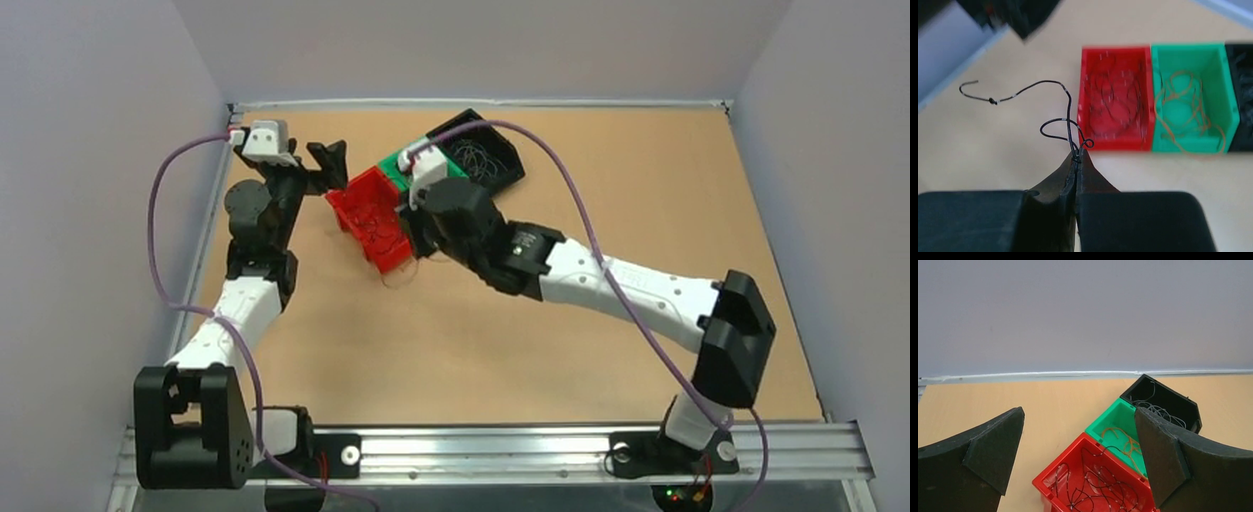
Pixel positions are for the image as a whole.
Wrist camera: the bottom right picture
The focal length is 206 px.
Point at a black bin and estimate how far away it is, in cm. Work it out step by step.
Location: (1163, 397)
Endpoints: (1132, 385), (1201, 424)
Span in pixels = sqrt((1201 - 1132)**2 + (424 - 385)**2) = 79 px
True span ~ 17.9 cm
Depth = focal length * true span / span in pixels = 206 * 17.9 / 79 = 46.7 cm
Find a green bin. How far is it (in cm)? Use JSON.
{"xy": [1109, 422], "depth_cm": 43.1}
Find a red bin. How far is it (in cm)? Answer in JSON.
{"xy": [1048, 485], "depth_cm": 30.4}
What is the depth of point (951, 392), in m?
0.474
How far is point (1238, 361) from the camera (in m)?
0.734
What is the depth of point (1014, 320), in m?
0.460
